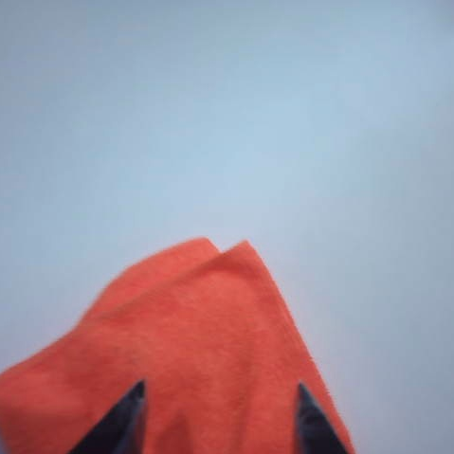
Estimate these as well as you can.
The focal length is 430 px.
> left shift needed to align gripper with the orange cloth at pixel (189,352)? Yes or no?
Yes
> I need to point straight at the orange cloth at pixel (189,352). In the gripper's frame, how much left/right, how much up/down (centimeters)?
The in-plane displacement from the gripper axis to the orange cloth at pixel (189,352) amounts to 2.6 cm to the left and 7.0 cm down.
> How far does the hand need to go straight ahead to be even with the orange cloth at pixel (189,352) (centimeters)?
The approach depth from the fingertips to the orange cloth at pixel (189,352) is about 8.4 cm.
